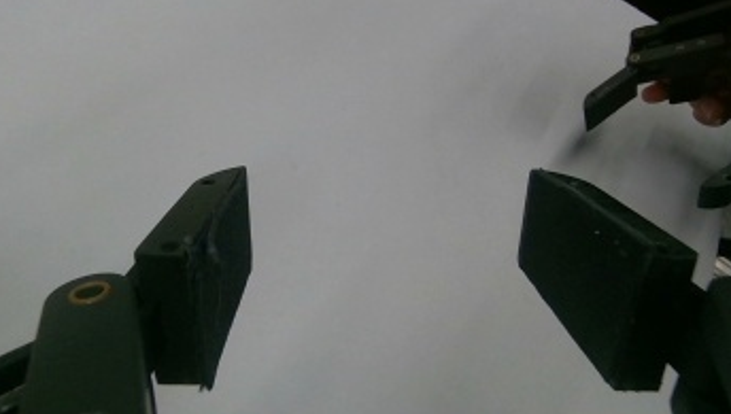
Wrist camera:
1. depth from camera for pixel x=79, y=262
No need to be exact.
0.19 metres.
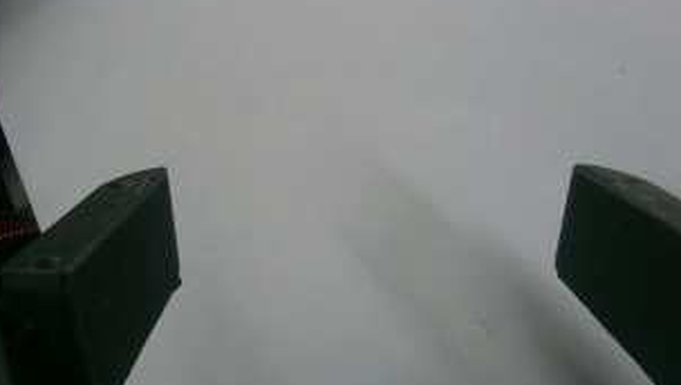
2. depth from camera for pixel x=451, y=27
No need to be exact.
0.18 metres.
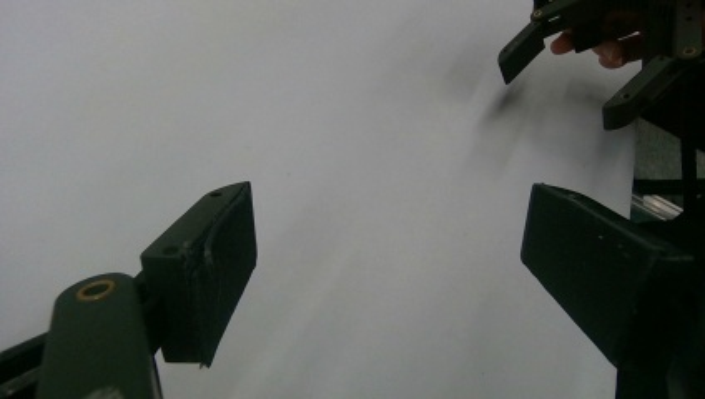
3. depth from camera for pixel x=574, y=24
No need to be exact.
0.25 metres.
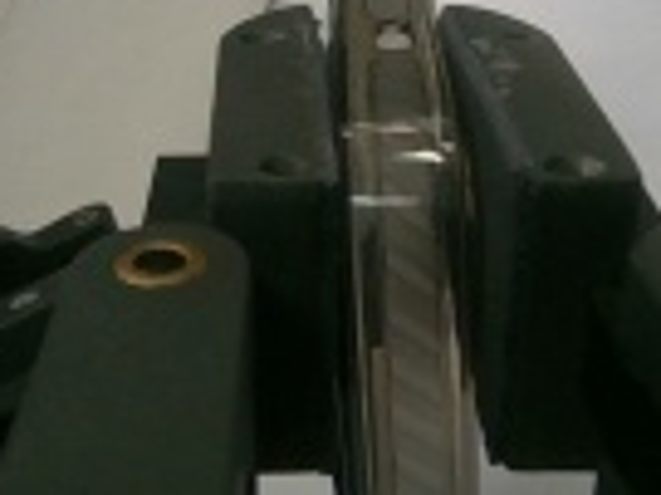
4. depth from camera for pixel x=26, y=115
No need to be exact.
0.29 metres.
